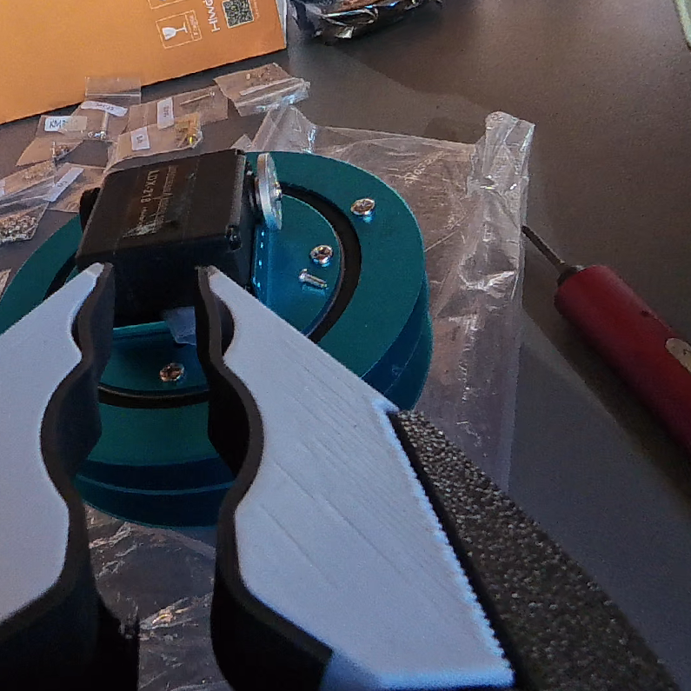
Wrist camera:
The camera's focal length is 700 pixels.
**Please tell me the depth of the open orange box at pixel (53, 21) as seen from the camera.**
0.406 meters.

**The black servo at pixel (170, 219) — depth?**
0.162 meters.

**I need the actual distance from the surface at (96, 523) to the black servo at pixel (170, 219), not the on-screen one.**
0.113 meters.

